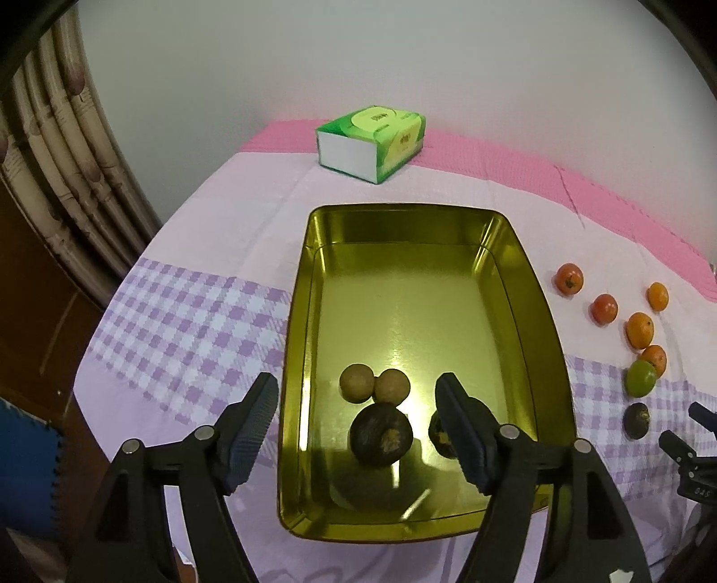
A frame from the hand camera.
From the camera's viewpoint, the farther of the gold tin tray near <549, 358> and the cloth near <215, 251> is the cloth.
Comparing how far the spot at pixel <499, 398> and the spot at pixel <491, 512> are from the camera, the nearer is the spot at pixel <491, 512>.
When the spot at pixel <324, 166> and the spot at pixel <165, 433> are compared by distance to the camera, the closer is the spot at pixel <165, 433>.
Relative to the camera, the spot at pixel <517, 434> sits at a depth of 6.9 cm.
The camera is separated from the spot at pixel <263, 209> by 29.8 cm.
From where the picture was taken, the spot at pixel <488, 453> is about 6.5 cm away.
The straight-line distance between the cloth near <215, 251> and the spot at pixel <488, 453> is 29.4 cm.
